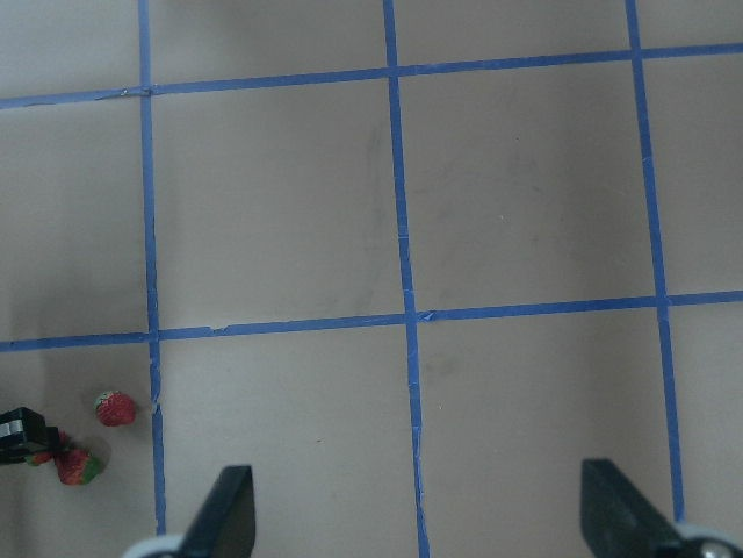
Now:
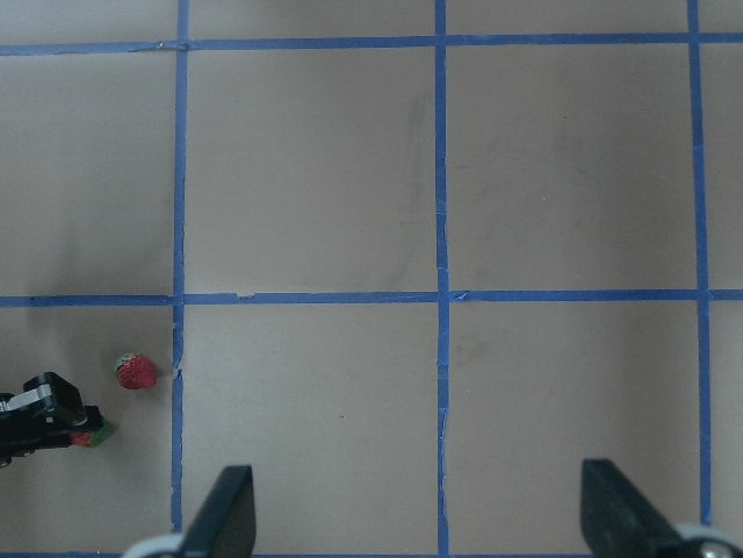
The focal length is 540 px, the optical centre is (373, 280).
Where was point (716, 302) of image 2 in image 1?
[675, 308]
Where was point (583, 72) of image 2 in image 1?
[532, 94]
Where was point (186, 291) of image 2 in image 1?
[161, 327]
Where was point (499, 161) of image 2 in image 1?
[456, 183]
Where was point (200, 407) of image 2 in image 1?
[180, 440]
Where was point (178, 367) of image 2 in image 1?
[156, 402]
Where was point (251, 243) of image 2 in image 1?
[221, 277]
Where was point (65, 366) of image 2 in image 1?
[46, 408]
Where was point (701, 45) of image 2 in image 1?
[644, 61]
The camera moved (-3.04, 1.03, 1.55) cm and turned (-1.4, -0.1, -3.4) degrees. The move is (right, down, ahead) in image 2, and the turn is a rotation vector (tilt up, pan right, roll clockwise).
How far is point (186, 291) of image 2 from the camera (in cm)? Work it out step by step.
Match in image 1: (161, 327)
Lens distortion: small
Corrected for the turn = (161, 327) rotated by (1.4, 0.1, 3.4) degrees = (160, 301)
Parallax in x = 160 - 186 = -26 px
Pixels from centre = 160 - 373 = -213 px
Depth = (focal length * move right - pixels from centre * move ahead) / parallax = (540 * (-3.04) - (-213) * 1.55) / (-26) = (-1641.6 - (-330.15)) / (-26) = -1311.45 / (-26) = 50.4 cm
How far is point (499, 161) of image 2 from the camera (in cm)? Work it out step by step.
Match in image 1: (456, 183)
Lens distortion: small
Corrected for the turn = (456, 183) rotated by (1.4, 0.1, 3.4) degrees = (463, 174)
Parallax in x = 463 - 499 = -36 px
Pixels from centre = 463 - 373 = 90 px
Depth = (focal length * move right - pixels from centre * move ahead) / parallax = (540 * (-3.04) - 90 * 1.55) / (-36) = (-1641.6 - 139.5) / (-36) = -1781.1 / (-36) = 49.5 cm
